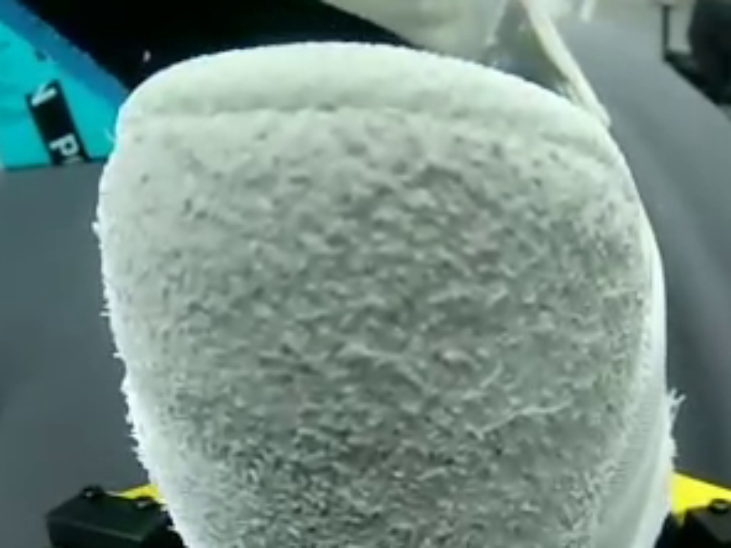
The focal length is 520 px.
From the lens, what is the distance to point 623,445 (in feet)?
0.192

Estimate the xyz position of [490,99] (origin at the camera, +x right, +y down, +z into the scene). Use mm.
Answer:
(12, -17, 48)

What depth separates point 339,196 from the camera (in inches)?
1.90

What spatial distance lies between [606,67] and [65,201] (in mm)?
520

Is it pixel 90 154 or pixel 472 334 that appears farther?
pixel 90 154

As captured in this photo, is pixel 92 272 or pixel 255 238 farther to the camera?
pixel 92 272

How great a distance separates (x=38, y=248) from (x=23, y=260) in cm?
1.4

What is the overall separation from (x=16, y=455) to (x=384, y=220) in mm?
181

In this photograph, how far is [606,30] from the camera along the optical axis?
68.5 centimetres

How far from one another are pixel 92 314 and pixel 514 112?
0.222 meters

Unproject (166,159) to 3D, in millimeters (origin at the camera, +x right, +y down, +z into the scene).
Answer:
(-21, -12, 50)

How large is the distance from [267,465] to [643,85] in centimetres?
50.1

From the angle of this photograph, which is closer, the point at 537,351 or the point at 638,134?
the point at 537,351

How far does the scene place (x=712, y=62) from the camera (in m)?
1.689

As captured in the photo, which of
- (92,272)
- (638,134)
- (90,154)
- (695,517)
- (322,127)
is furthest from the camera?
(90,154)

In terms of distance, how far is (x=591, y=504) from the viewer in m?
0.057

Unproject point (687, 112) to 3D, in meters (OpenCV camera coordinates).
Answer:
(0.259, -0.135, 0.353)

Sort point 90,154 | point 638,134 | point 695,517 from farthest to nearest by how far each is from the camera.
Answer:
point 90,154 → point 638,134 → point 695,517

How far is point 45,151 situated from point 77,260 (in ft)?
0.765

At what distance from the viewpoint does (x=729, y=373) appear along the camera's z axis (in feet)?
0.464

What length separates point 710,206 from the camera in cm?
23.0

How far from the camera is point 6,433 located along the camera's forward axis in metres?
0.160

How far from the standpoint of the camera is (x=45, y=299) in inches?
9.18
